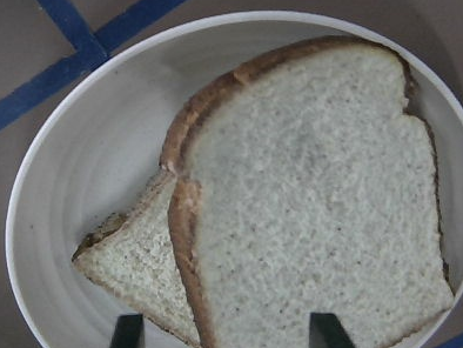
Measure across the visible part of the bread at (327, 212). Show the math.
Physical size ≈ 10.0 cm
Endpoints: (176, 260), (435, 179)
Size in the image = √((435 − 176)² + (260 − 179)²) = 271 px
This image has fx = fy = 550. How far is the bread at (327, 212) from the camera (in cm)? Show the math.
Distance from the camera = focal length × physical size / size in the image = 550 × 10.0 / 271 = 20.3 cm
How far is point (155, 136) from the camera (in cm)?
22.5
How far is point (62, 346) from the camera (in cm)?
23.8
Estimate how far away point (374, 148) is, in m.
0.194
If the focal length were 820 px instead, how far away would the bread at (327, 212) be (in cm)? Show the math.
Distance from the camera = focal length × physical size / size in the image = 820 × 10.0 / 271 = 30.3 cm
